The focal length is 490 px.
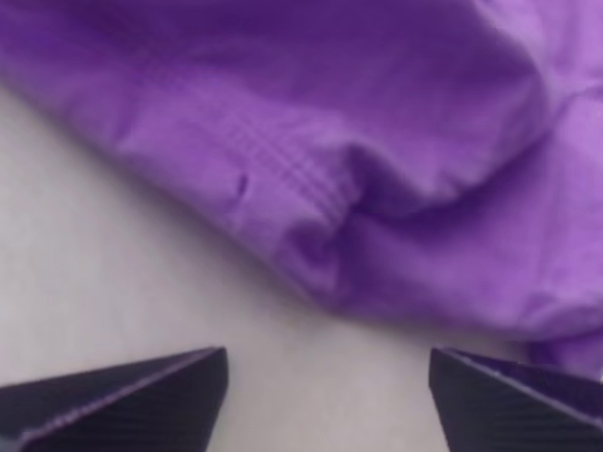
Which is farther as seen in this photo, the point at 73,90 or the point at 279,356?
the point at 279,356

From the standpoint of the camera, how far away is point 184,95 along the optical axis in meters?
0.098

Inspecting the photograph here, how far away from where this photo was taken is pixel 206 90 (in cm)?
9.9

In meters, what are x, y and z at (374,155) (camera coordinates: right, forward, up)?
(0.016, 0.106, 0.015)

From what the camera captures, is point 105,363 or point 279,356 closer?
point 105,363

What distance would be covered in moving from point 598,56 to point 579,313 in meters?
0.122

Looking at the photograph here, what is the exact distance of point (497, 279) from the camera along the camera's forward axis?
0.135 m

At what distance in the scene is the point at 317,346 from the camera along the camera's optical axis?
5.05 inches

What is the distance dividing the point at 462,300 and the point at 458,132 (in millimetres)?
47

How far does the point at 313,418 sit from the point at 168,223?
0.064 meters

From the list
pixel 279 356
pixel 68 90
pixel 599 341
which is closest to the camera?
pixel 68 90

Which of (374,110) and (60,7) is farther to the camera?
(374,110)

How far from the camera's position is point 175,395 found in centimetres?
8.0

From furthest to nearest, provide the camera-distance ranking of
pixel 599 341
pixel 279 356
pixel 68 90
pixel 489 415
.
1. pixel 599 341
2. pixel 279 356
3. pixel 68 90
4. pixel 489 415

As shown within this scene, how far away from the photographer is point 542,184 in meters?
0.147

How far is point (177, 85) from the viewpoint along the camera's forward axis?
9.8 cm

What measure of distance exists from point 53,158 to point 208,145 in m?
0.038

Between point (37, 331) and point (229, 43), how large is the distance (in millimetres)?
76

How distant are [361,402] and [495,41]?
10.3cm

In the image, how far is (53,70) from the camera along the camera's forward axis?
92mm

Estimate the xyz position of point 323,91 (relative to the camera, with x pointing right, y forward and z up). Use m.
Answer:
(0.005, 0.105, 0.029)

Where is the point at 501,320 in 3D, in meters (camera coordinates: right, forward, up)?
(0.058, 0.134, -0.028)

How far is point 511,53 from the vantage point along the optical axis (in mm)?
107
